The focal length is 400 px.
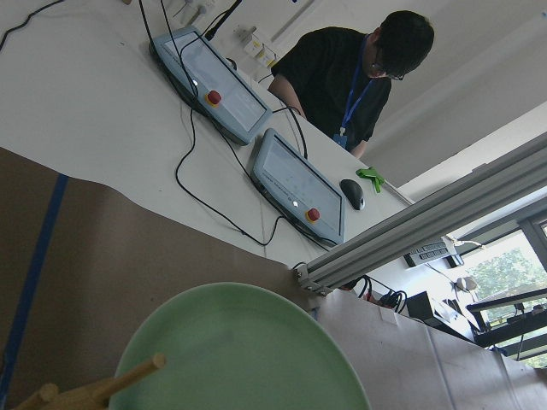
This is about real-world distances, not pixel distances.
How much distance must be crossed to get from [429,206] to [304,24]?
6.846ft

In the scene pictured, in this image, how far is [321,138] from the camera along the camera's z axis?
1.307 m

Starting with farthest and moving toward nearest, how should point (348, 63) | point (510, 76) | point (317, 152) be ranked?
1. point (510, 76)
2. point (348, 63)
3. point (317, 152)

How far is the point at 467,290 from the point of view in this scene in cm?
152.6

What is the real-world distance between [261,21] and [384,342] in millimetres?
2022

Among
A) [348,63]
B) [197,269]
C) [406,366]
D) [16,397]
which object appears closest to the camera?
[16,397]

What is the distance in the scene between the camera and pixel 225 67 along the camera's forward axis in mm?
1008

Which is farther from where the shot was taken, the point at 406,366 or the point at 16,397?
the point at 406,366

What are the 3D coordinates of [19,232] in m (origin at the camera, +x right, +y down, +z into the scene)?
(-0.241, 0.025, 0.374)

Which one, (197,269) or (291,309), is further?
(197,269)

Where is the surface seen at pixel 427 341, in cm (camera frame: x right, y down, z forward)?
(33.9, 29.6, 87.2)

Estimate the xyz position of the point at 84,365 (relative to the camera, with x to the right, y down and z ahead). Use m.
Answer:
(-0.171, 0.143, 0.357)

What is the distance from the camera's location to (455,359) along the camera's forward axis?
0.923m

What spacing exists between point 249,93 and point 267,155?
202 millimetres

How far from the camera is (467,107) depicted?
2.325 meters

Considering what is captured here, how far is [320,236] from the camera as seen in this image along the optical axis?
0.923 m

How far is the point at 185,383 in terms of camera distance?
0.307 m

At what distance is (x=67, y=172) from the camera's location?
56.8 cm

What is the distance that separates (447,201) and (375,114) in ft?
4.028

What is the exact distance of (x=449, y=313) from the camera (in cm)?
114.9

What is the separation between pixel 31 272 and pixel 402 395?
2.032 feet

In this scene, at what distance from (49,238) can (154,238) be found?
0.119 metres

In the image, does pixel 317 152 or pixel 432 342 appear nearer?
pixel 432 342
